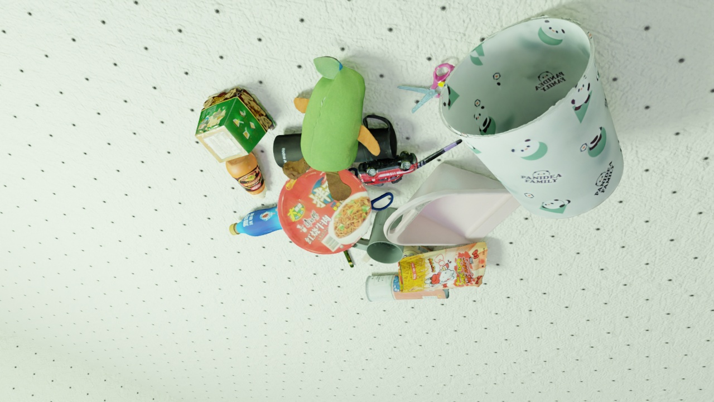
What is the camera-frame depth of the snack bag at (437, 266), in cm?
120.0
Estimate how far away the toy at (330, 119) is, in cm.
93.0
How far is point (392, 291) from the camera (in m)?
1.315
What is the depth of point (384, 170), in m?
0.992
